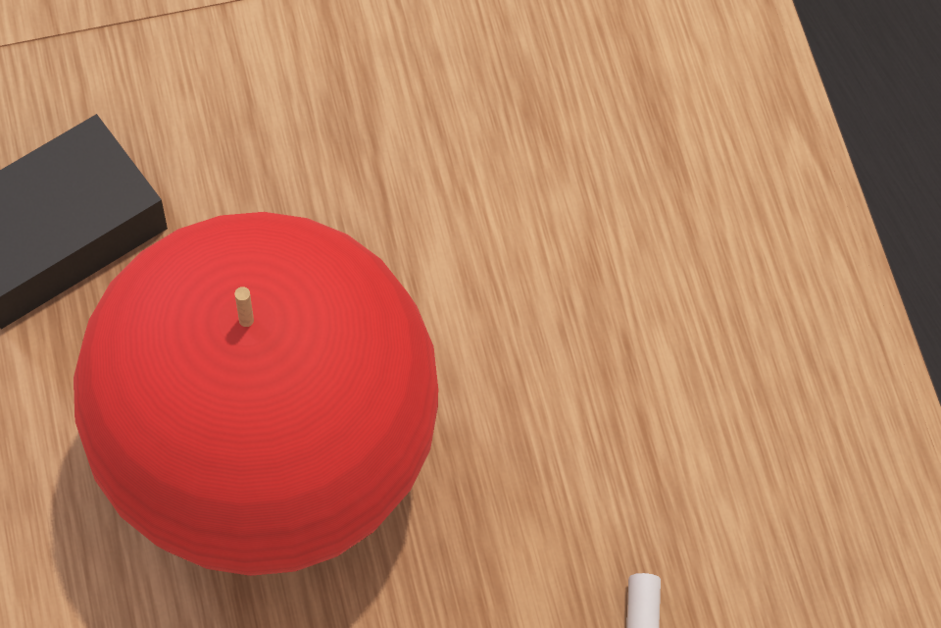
Question: What's the z-distance of pixel x=281, y=40 from the camera?
Answer: 18.9 inches

Question: For this image, determine the depth of pixel x=632, y=512.
Answer: 17.2 inches

Question: Where along the depth axis is pixel x=440, y=613, counting from the camera?
Answer: 16.8 inches

Question: Tell me the distance from the camera to pixel x=92, y=249.
Answer: 17.6 inches

Question: What's the camera's distance to pixel x=499, y=457?
Answer: 17.3 inches

Question: how far pixel x=92, y=249 from pixel x=234, y=531
Answer: 3.3 inches

